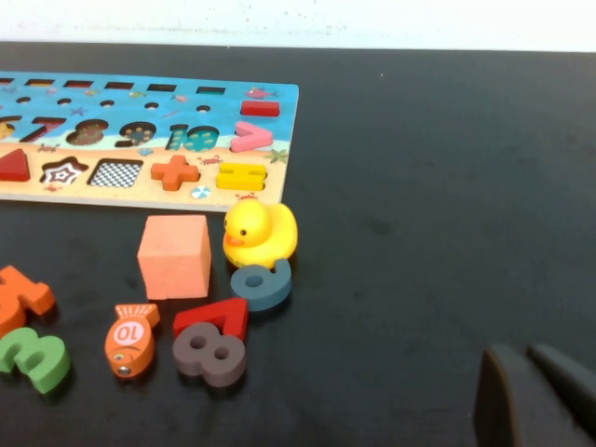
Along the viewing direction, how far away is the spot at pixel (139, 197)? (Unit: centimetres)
33.1 cm

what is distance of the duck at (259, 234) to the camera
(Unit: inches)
10.9 in

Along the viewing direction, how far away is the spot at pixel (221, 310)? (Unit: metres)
0.259 m

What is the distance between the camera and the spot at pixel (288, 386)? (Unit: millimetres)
245 mm

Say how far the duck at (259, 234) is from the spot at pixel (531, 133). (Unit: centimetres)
22.8 cm

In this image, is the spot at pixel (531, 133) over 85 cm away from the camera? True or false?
false

